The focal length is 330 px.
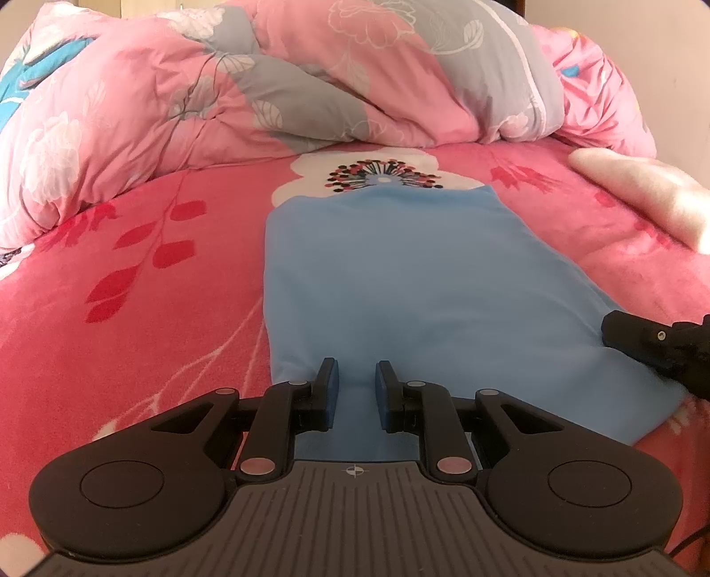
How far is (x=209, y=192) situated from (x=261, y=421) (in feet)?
1.133

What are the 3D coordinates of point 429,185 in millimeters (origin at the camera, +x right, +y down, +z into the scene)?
(81, -116, 348)

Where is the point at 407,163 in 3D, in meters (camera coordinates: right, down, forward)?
(0.065, -0.163, 0.401)

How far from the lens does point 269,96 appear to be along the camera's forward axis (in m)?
0.349

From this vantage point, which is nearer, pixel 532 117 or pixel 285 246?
pixel 285 246

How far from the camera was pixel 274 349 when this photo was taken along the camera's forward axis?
0.540ft

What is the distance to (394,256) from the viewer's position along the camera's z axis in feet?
0.684

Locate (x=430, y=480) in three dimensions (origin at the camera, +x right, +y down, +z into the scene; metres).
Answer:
(0.014, 0.038, 0.056)

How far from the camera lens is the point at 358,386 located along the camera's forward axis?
14.4 centimetres

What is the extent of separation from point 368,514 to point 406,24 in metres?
0.464

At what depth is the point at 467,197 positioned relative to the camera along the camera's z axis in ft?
0.928

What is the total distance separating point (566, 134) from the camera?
50.5 cm

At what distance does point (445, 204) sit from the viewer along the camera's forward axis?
0.272 meters

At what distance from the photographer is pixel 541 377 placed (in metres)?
0.142

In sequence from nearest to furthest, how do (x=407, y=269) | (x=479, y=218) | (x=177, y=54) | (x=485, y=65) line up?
(x=407, y=269) → (x=479, y=218) → (x=177, y=54) → (x=485, y=65)

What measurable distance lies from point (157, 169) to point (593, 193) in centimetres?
61.7

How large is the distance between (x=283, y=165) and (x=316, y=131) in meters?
0.063

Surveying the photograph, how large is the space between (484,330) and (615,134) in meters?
0.616

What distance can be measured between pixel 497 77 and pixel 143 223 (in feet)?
1.629

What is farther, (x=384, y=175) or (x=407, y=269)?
(x=384, y=175)

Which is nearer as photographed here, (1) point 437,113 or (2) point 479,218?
(2) point 479,218

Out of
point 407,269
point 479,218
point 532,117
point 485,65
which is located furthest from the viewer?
point 532,117

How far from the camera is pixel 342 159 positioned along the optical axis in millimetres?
408
